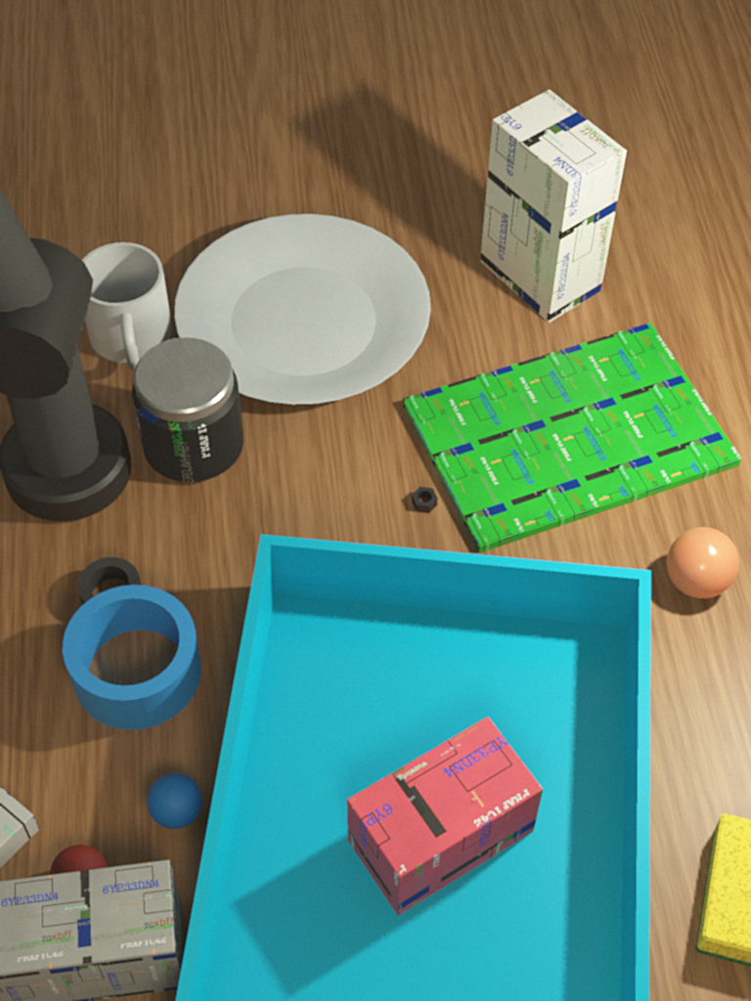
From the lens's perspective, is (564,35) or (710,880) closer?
(710,880)

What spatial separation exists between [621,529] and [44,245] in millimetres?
519

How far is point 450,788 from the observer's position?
41.35 inches

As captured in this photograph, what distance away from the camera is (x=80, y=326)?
1137 millimetres

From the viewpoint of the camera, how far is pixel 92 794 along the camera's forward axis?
1.13m

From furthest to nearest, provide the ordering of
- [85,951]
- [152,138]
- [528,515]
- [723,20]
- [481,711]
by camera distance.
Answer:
[723,20], [152,138], [528,515], [481,711], [85,951]

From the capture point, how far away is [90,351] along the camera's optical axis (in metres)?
1.38

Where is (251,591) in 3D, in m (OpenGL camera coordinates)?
(-0.093, -0.069, -1.143)

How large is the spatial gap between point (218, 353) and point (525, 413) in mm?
275

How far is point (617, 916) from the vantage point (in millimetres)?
1074

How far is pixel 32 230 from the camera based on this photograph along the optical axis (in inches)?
57.72

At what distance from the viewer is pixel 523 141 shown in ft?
4.22

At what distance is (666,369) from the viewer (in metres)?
1.35

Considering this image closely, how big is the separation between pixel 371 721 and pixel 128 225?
1.917 ft

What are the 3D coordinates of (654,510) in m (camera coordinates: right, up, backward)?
(0.235, -0.009, -1.279)

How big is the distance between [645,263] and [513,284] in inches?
5.26

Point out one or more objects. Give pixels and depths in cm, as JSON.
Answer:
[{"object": "box", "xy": [443, 814], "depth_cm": 103.9}]

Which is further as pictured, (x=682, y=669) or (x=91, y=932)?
(x=682, y=669)
